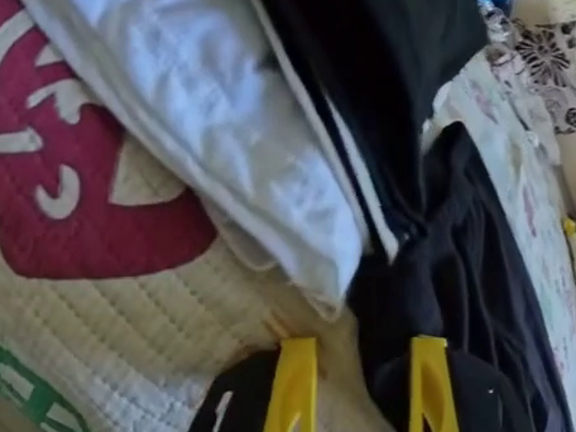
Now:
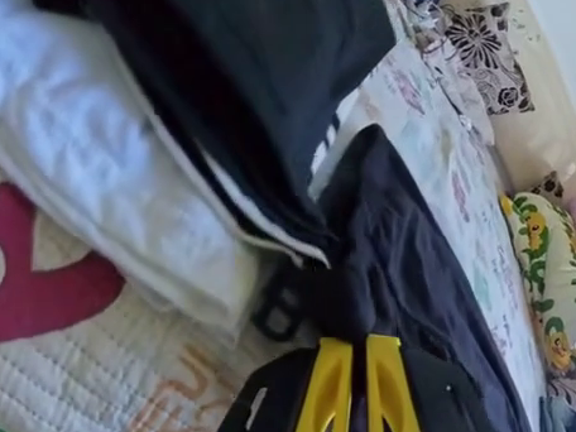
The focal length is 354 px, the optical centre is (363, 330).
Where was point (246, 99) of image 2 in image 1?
[388, 44]
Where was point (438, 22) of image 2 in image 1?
[509, 36]
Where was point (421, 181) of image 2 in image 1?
[498, 187]
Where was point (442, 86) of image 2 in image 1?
[511, 100]
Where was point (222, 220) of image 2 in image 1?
[337, 175]
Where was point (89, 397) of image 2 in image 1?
[154, 357]
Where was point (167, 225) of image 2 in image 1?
[277, 171]
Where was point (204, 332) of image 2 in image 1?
[299, 299]
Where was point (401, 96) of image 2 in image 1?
[476, 104]
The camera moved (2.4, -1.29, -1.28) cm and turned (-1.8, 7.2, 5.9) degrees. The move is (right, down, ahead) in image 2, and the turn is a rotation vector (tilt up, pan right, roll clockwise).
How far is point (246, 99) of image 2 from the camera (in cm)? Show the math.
Match in image 1: (388, 44)
Lens distortion: too large to triangulate
Depth ≈ 9.1 cm
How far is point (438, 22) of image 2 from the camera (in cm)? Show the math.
Match in image 1: (509, 36)
Lens distortion: too large to triangulate
Depth ≈ 110.7 cm
